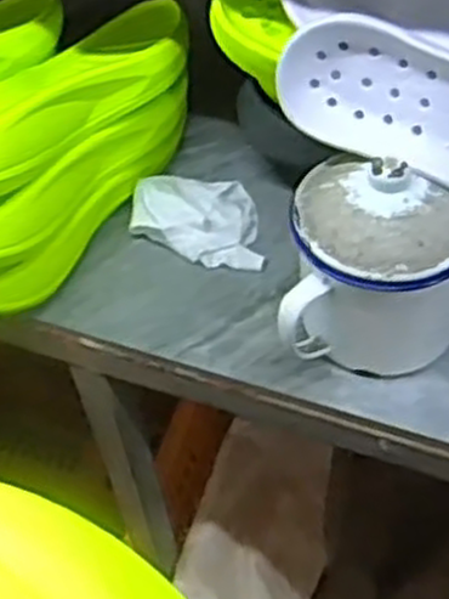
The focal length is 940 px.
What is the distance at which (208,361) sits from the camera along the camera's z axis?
605mm

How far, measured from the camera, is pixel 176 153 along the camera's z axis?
73.7 centimetres

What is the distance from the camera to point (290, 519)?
3.485ft

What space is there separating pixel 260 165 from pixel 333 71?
175 mm

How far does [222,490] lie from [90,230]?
403 millimetres

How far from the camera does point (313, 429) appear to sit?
598 mm

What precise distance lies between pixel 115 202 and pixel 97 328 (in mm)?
101

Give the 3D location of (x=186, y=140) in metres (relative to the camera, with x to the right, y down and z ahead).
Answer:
(-0.031, -0.128, 0.745)

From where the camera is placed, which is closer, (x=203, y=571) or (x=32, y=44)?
(x=32, y=44)

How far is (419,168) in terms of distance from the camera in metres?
0.533

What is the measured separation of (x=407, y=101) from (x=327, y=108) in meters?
0.047

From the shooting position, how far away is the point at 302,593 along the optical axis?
1.095 m

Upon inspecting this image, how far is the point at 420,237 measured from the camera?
0.509m

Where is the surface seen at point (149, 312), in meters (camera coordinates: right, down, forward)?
(-0.051, 0.008, 0.639)

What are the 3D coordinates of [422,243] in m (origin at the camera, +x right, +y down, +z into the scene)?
(0.107, -0.031, 0.509)

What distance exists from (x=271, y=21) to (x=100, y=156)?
145 mm

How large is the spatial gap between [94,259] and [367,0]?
0.260 meters

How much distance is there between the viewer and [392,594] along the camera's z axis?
1221 millimetres

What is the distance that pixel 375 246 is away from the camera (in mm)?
509
